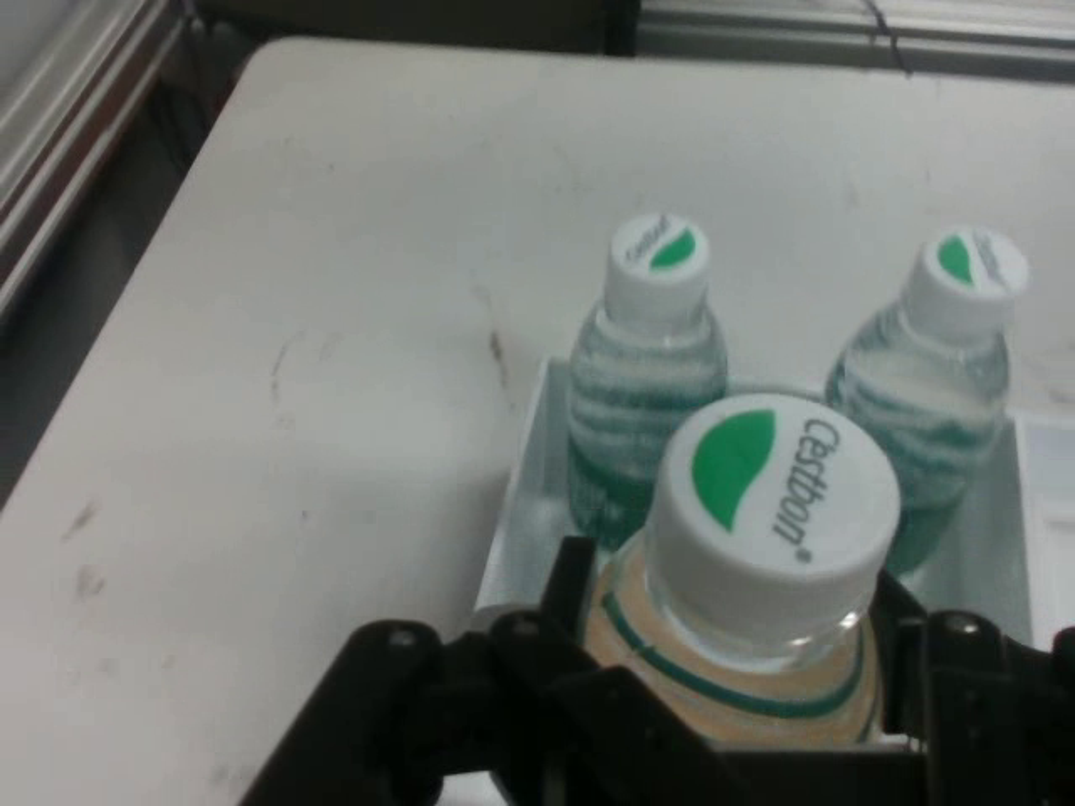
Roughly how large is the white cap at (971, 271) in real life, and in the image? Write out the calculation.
Actual span ≈ 3.7 cm
Edges: (940, 340), (990, 232)
Span in the image = sqrt((990 - 940)^2 + (340 - 232)^2) = 119 px
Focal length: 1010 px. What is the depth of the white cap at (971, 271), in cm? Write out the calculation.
Distance = focal length * actual span / span in the image = 1010 * 3.7 / 119 = 31.4 cm
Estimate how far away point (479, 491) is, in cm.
49.3
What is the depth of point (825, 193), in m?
0.62
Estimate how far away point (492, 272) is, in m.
0.59
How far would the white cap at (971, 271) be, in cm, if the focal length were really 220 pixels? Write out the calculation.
Distance = focal length * actual span / span in the image = 220 * 3.7 / 119 = 6.8 cm
